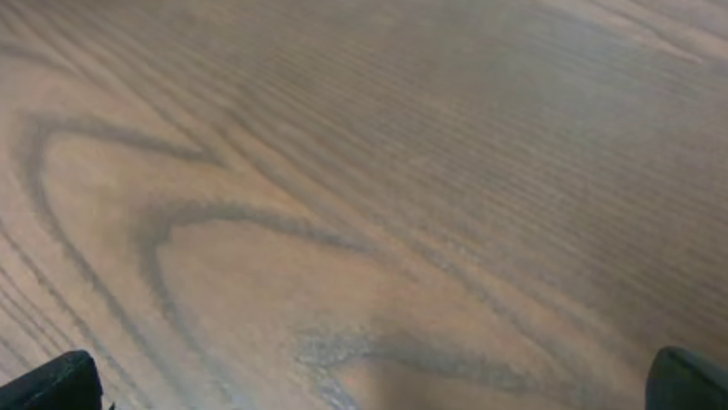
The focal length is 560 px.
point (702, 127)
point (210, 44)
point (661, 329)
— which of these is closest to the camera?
point (661, 329)

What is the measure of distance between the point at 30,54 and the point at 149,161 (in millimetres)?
122

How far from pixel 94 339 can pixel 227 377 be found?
0.06 meters

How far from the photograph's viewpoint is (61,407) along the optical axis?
3.39 inches

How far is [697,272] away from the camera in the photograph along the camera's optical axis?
21.2 cm

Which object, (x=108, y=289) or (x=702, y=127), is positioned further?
(x=702, y=127)

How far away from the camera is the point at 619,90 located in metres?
0.27

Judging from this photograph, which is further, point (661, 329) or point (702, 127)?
point (702, 127)

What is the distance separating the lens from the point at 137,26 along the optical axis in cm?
32.2

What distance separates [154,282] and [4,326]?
61mm

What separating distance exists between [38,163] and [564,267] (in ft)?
0.80

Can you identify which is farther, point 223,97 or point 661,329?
point 223,97

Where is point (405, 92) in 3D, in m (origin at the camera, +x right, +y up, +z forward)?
(0.021, 0.056, 0.276)

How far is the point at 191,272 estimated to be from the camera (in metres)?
0.23

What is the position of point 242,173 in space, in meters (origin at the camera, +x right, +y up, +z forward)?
(-0.055, 0.014, 0.256)

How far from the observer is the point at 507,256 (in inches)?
8.76

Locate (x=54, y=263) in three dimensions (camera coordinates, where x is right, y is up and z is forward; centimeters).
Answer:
(-13.1, -2.5, 23.8)

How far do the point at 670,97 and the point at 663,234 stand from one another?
0.254 ft

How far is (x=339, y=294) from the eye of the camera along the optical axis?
0.720 feet

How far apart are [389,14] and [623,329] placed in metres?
0.20

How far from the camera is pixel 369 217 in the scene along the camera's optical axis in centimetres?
23.8

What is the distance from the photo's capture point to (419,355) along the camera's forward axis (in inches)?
8.03

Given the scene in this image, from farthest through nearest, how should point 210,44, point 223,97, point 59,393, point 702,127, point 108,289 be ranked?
point 210,44
point 223,97
point 702,127
point 108,289
point 59,393
